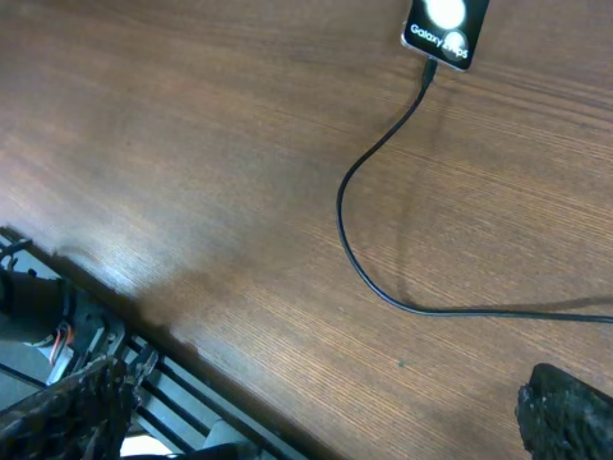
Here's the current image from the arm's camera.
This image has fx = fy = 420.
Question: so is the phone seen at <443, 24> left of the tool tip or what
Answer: no

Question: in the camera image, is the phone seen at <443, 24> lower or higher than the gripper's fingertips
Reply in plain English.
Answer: The phone seen at <443, 24> is higher in the camera image.

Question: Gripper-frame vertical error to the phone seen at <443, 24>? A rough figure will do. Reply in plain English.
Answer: In gripper coordinates, the vertical correction needed to align with the phone seen at <443, 24> is 8 cm up.

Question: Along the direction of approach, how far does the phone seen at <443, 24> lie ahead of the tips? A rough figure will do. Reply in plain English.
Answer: Depth-wise, along the approach, the phone seen at <443, 24> lies in front of the fingers by 33 cm.

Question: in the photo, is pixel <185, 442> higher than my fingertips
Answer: No.

